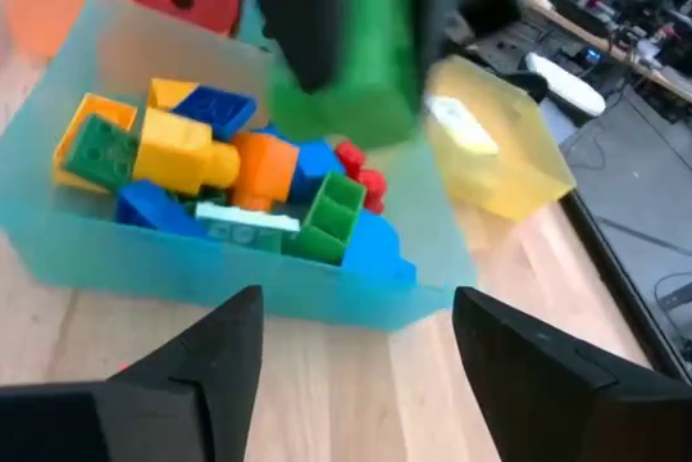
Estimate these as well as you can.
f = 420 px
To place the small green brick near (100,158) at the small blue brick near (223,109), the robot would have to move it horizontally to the right in the image.
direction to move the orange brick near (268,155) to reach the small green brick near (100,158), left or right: left
